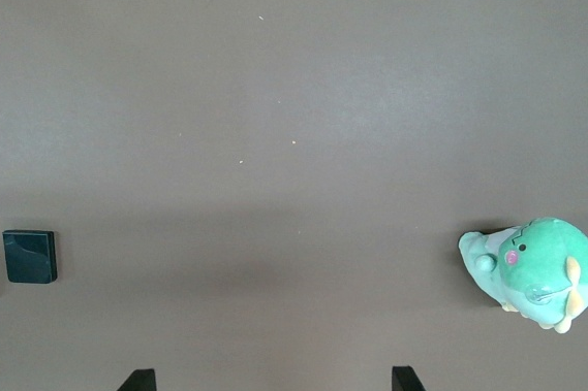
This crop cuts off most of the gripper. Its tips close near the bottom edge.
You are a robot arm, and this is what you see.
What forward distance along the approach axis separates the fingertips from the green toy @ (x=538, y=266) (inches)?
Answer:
Approximately 10.7 in
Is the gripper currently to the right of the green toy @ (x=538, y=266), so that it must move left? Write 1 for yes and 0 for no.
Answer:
0
